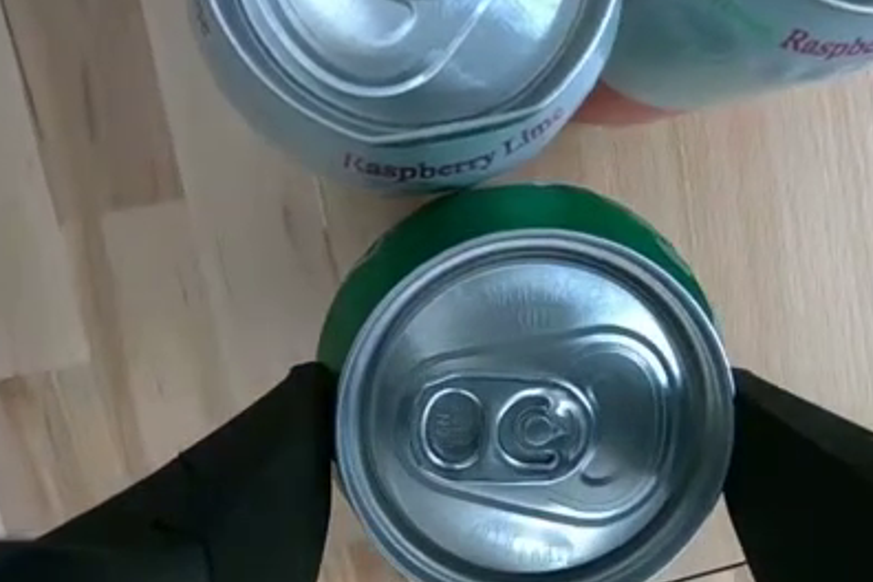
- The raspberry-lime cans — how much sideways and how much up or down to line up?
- Left by 2.0 cm, then up by 5.5 cm
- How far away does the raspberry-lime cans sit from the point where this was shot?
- Around 9.1 cm
